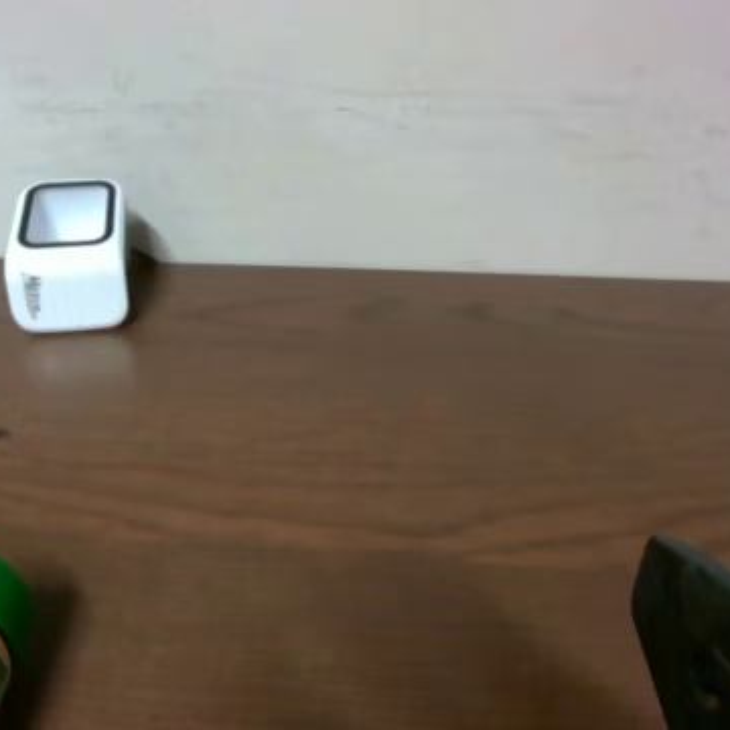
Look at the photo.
**Question:** To spot the green-lidded jar at pixel x=5, y=605 near the beginning of an edge-to-edge sweep of the photo, should the sweep begin at the left or right edge? Format: JSON
**Answer:** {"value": "left"}

**Question:** A puck slides from the green-lidded jar at pixel x=5, y=605 horizontally toward the left border of the image. Will it go over the image's central vertical line? Format: JSON
**Answer:** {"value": "no"}

